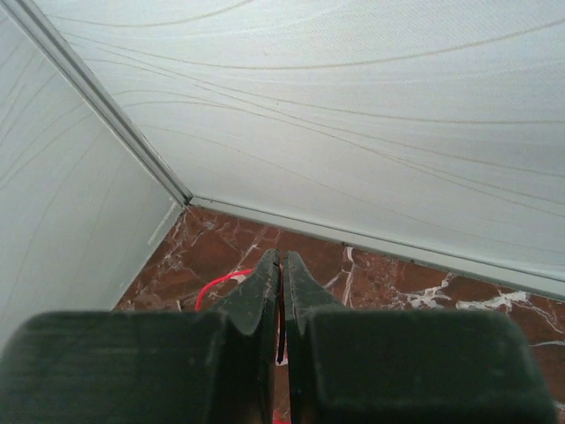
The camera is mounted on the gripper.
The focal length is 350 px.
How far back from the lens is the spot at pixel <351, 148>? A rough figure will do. 0.44 meters
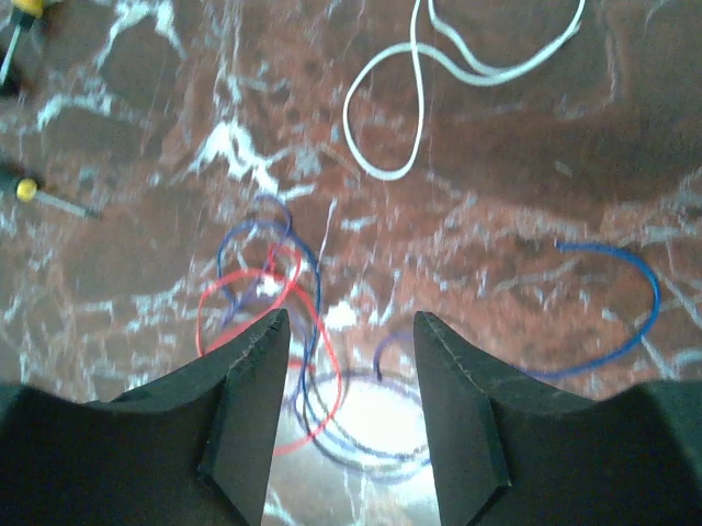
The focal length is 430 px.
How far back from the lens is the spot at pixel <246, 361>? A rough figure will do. 0.10 meters
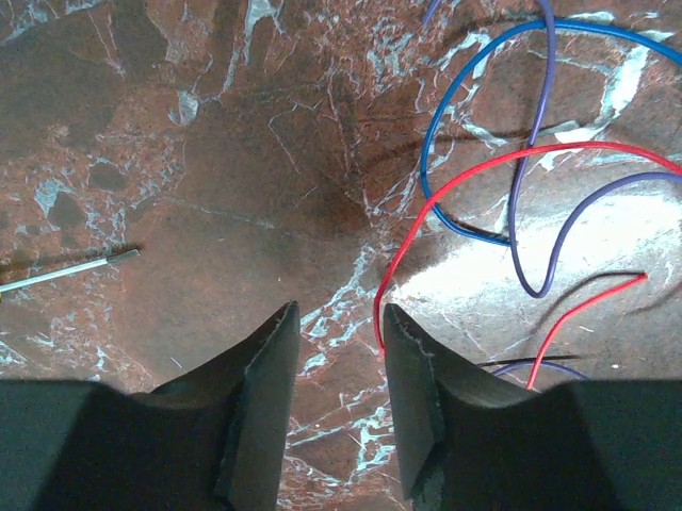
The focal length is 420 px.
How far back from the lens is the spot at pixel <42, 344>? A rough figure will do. 0.20 meters
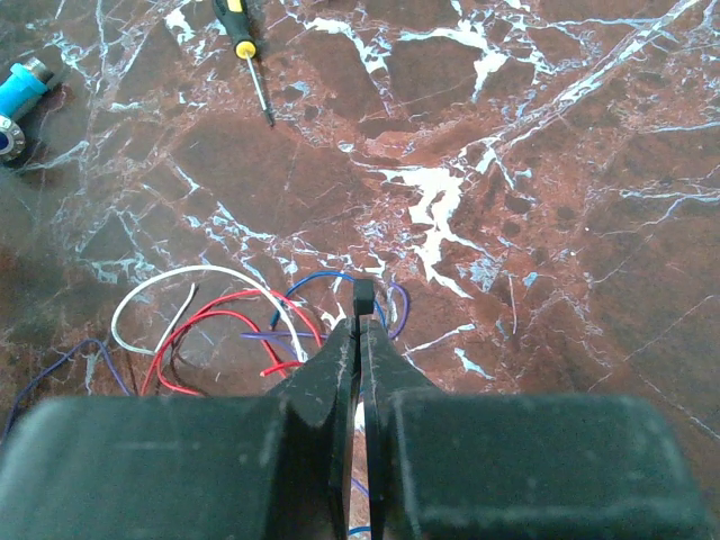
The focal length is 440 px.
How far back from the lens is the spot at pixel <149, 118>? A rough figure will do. 0.34 meters
